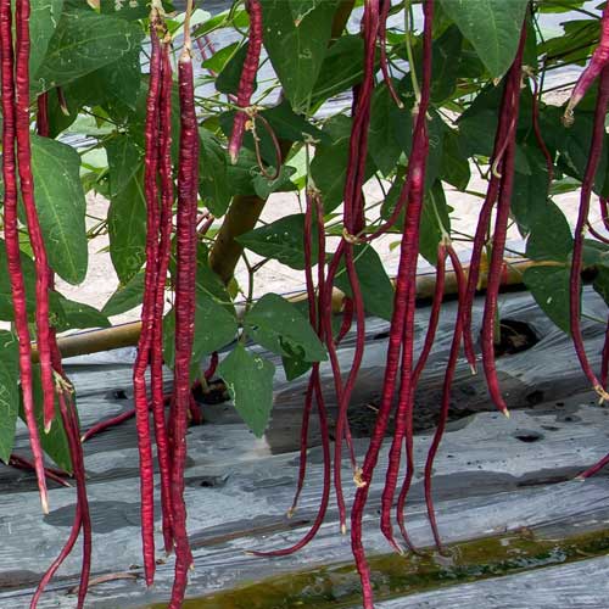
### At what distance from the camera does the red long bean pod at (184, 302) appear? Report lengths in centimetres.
About 136 cm

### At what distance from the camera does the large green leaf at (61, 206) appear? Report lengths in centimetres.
About 142 cm

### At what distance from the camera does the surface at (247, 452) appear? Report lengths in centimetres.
About 197 cm

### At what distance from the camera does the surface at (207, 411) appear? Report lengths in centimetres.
About 210 cm

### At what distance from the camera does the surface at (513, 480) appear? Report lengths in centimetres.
About 187 cm

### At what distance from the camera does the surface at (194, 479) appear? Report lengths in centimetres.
About 188 cm

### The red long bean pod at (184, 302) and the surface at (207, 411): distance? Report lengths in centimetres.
About 75 cm

